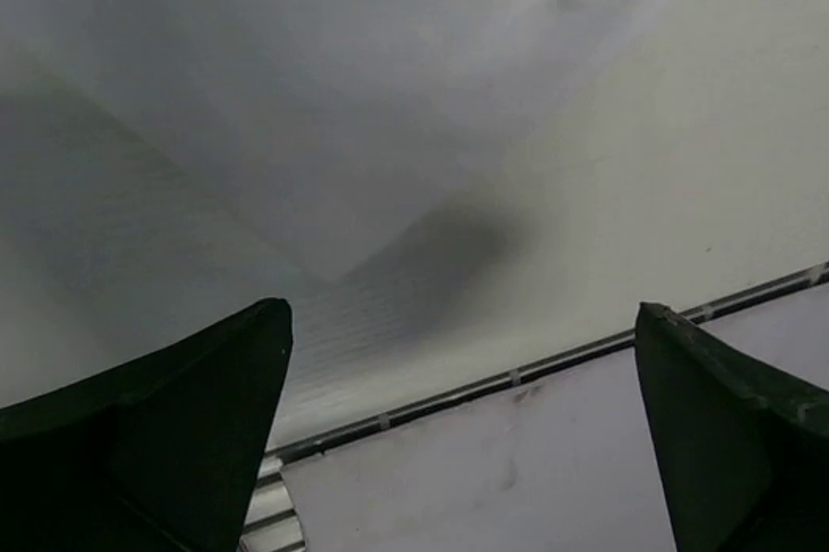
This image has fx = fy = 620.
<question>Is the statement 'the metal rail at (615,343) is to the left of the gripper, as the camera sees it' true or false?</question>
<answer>false</answer>
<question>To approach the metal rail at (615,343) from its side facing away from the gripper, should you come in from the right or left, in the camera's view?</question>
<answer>right</answer>
